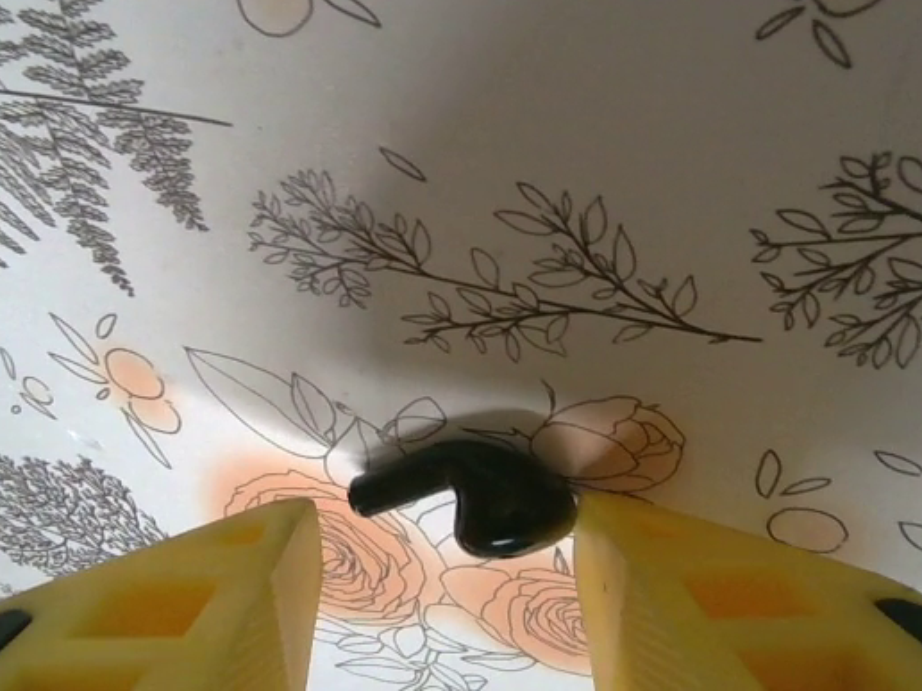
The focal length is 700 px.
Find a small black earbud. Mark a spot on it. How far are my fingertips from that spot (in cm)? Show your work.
Where the fingertips would meet: pixel (448, 527), depth: about 9.3 cm
Small black earbud: pixel (515, 511), depth: about 9.1 cm
Forward = object depth - fingertip depth = 9.1 - 9.3 = -0.2 cm
Right of the fingertips: about 0.9 cm
Down from the fingertips: about -0.3 cm
Total distance = sqrt(forward^2 + right^2 + down^2) = sqrt((-0.2)^2 + 0.9^2 + (-0.3)^2) = 1.0 cm
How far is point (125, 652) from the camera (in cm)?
5.8
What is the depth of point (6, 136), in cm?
9.2
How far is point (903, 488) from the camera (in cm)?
7.8
